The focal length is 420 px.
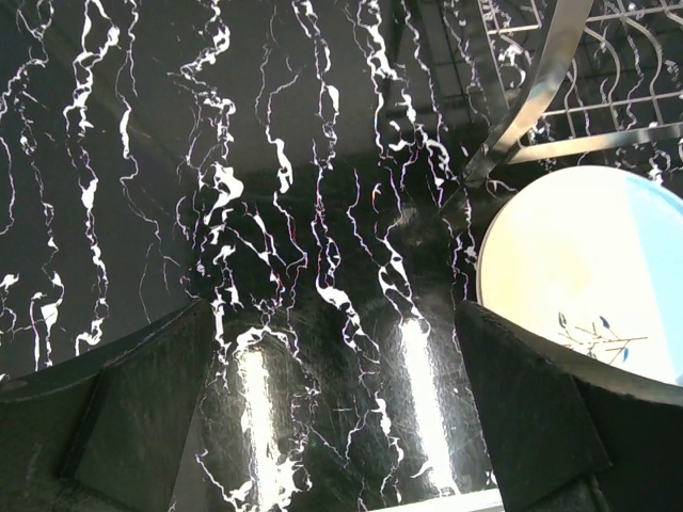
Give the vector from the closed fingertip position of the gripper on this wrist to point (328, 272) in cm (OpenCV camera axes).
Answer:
(-1.1, -0.8, 21.4)

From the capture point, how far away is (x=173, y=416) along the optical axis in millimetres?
115

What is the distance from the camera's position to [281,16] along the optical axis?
409mm

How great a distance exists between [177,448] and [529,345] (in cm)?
10.1

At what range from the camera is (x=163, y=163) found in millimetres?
380

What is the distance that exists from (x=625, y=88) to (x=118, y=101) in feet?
1.597

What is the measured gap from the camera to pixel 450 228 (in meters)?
0.372

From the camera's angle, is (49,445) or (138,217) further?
(138,217)

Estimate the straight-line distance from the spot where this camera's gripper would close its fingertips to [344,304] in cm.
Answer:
21.0

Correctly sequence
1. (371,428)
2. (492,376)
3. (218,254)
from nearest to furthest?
(492,376), (371,428), (218,254)

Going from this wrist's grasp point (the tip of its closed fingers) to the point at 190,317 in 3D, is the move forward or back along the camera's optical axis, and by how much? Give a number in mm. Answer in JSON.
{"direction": "back", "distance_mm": 21}

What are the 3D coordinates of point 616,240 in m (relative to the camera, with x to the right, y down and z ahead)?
(0.236, -0.017, 0.355)

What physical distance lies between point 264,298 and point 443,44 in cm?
29.9

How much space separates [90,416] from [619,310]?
386 millimetres

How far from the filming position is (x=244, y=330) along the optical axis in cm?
35.4

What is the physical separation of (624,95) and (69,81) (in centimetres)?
53.3

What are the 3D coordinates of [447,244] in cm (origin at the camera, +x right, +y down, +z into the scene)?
(9.3, -1.3, 36.9)

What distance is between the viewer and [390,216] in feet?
1.225

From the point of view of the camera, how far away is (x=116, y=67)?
397mm

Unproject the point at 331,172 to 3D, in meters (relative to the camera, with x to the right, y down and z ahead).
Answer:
(-0.011, -0.080, 0.380)

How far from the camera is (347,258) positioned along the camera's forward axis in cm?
36.6

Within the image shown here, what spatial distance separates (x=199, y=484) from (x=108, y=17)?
443 millimetres

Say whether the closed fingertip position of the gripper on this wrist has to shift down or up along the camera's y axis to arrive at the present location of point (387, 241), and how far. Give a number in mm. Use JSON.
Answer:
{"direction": "up", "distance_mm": 35}

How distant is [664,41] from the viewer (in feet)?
1.339

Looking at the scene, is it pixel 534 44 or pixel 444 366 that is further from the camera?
pixel 534 44

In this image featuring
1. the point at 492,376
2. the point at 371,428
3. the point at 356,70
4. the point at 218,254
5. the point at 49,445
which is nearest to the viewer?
the point at 49,445

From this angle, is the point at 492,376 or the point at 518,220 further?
the point at 518,220
